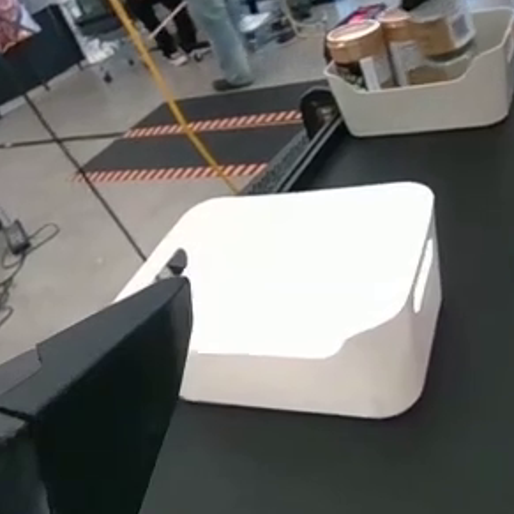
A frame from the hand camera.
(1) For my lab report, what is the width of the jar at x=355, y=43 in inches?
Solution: 2.2 in
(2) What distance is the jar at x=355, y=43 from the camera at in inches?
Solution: 23.6 in
